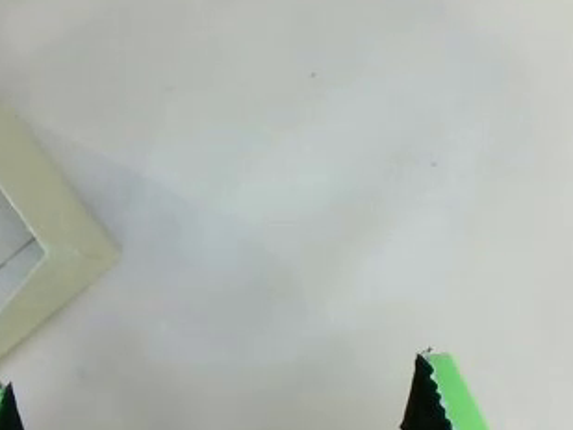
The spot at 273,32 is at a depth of 26.9 cm.
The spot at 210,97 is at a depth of 26.6 cm.
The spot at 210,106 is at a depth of 26.5 cm.
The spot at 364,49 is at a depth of 26.8 cm.
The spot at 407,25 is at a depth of 26.9 cm.
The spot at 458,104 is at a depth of 26.6 cm.
